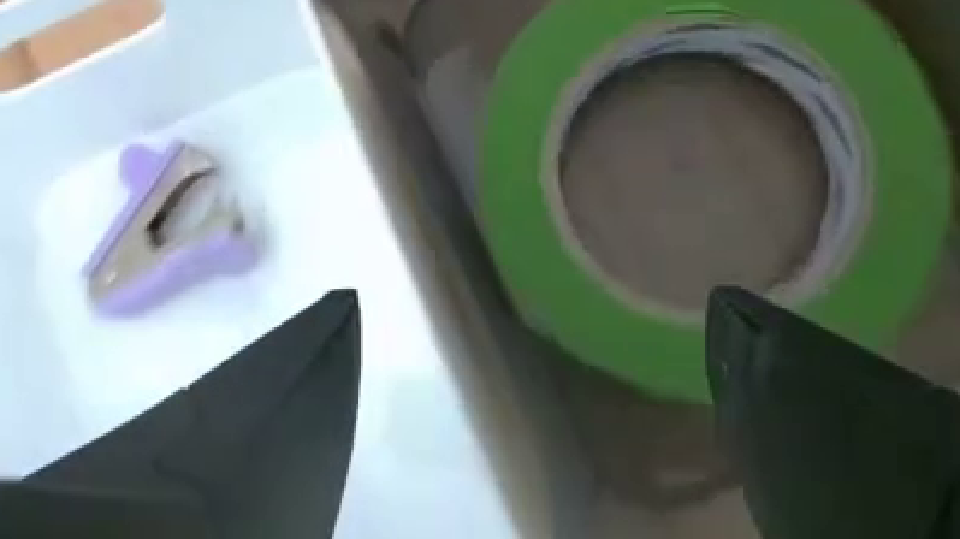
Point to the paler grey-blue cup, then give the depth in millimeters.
Not in view.

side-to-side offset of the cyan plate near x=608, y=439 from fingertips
Not in the image.

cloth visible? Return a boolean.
False

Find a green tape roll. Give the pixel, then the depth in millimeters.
x=715, y=162, 235 mm

